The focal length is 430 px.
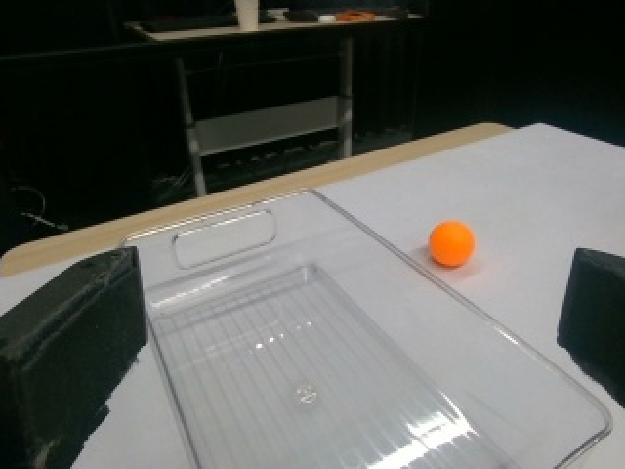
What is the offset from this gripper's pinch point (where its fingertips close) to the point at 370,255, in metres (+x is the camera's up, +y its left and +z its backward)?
(-0.012, -0.046, -0.298)

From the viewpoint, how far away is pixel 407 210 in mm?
483

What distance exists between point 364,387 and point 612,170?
0.493m

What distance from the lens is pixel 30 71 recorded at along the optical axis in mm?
920

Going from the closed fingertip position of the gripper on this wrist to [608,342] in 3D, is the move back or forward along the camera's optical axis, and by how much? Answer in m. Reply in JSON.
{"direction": "back", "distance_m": 0.039}

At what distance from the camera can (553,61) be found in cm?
90.6

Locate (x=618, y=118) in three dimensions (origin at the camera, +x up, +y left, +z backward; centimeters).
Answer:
(21.6, -56.8, -77.8)

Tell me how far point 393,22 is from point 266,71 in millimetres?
676

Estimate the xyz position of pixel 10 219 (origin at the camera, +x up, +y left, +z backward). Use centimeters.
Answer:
(4.0, 82.5, -115.5)

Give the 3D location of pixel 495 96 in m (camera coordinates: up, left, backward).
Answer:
(0.359, -0.476, -1.097)

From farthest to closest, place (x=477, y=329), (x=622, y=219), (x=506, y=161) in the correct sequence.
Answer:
(x=506, y=161) → (x=622, y=219) → (x=477, y=329)

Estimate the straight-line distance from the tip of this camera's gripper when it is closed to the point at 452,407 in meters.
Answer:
0.202

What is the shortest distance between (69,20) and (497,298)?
132.6cm

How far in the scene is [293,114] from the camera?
195.8 centimetres

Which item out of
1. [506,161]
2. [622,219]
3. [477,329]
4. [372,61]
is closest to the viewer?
[477,329]

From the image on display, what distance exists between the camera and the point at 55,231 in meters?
1.456

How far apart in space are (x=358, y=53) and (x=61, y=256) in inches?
82.72

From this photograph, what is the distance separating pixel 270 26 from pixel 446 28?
1.798 ft

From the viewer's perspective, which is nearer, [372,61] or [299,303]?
[299,303]

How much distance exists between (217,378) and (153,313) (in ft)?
0.304

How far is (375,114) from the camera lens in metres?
2.524

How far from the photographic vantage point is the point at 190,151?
170.9 centimetres

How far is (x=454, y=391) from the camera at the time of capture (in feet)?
0.917

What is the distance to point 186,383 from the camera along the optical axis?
0.288 m

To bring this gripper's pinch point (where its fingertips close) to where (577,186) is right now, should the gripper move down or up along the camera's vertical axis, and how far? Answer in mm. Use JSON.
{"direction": "up", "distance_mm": 67}

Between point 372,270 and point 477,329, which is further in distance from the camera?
point 372,270

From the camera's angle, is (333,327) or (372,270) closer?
(333,327)
